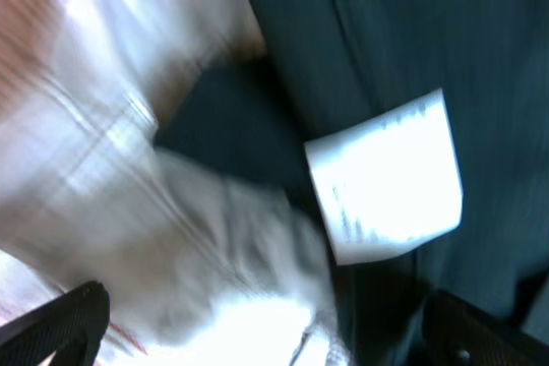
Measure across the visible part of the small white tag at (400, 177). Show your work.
Actual size ≈ 3.5 cm
Opposite edges: (319, 201), (455, 162)
Size in the image = sqrt((455 - 319)^2 + (201 - 162)^2) = 141 px
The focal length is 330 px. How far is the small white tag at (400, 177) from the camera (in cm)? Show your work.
Depth = focal length * actual size / size in the image = 330 * 3.5 / 141 = 8.2 cm
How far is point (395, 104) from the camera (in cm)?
7.7
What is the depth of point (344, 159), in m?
0.08
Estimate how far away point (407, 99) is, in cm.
7.8
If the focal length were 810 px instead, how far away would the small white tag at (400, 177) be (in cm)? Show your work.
Depth = focal length * actual size / size in the image = 810 * 3.5 / 141 = 20.1 cm
